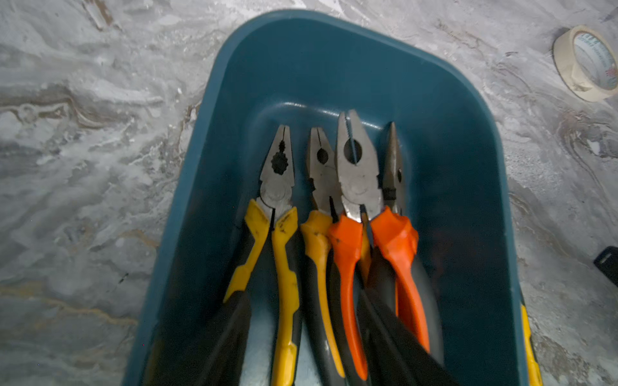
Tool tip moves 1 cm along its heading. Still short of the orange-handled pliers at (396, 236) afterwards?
Yep.
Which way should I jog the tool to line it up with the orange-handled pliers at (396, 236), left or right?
Right.
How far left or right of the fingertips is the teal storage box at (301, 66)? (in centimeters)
Left: 0.2 cm.
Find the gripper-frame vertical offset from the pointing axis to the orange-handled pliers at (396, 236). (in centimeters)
Up: 1.4 cm.
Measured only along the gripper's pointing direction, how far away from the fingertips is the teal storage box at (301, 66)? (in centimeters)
9.5 cm.
